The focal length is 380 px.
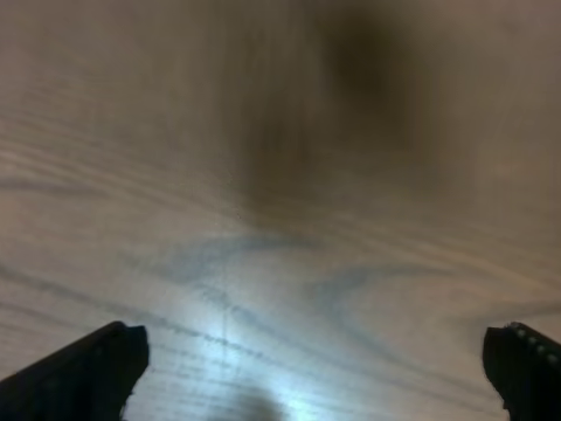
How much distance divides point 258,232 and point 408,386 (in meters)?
0.148

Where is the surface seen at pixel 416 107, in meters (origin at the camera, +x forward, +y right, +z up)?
(0.261, 0.097, 0.074)

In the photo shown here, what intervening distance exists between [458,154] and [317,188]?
105 mm

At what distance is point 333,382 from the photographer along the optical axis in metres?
0.253

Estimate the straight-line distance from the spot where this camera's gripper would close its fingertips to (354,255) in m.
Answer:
0.168

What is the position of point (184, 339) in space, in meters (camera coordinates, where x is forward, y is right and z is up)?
(0.255, -0.062, -0.085)

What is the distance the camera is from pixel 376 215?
258 mm

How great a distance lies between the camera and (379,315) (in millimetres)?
255

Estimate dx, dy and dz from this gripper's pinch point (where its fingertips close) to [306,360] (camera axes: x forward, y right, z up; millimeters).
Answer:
(159, 9, -67)

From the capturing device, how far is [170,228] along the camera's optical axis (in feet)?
0.848

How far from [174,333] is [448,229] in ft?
0.651

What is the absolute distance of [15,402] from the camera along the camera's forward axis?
0.212ft

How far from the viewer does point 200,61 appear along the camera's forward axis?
0.264m

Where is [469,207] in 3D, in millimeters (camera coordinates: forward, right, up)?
(258, 134, 2)

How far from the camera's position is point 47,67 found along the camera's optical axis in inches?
10.39

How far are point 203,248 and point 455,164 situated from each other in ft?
0.603

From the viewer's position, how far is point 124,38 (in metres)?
0.265

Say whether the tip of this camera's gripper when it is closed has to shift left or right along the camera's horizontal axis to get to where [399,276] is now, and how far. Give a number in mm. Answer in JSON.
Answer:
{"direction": "right", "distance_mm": 74}

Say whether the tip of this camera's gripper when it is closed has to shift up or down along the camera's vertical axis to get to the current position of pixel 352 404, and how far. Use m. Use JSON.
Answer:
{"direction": "down", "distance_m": 0.097}

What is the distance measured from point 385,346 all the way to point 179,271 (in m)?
0.147

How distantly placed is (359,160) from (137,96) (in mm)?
155

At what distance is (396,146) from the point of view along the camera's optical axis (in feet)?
0.854
